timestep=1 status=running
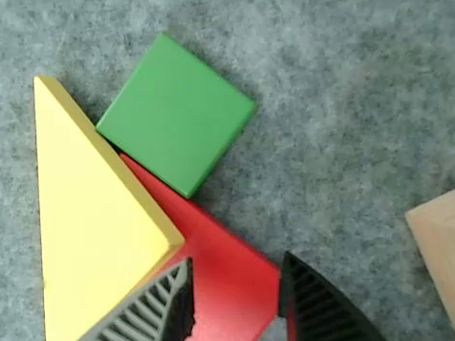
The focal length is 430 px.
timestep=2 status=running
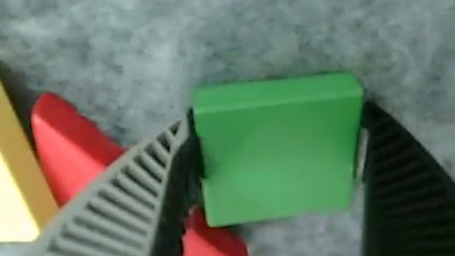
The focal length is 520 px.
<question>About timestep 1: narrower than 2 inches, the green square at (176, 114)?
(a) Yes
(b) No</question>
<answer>(a)</answer>
